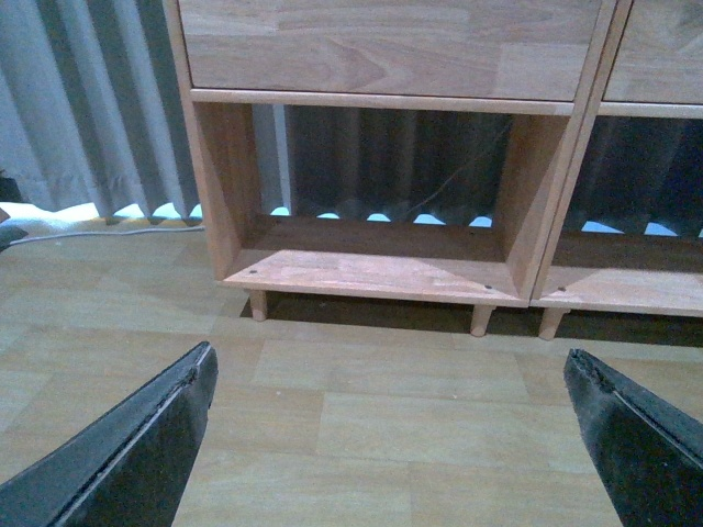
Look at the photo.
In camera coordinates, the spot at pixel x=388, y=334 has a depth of 89 cm.
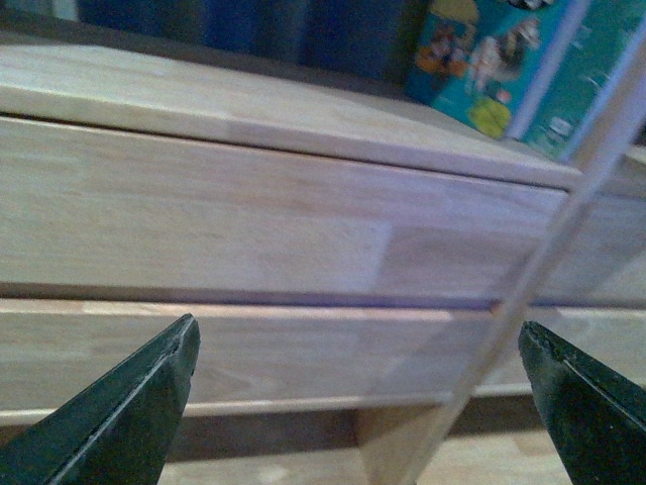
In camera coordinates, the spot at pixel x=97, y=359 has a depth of 36 cm.
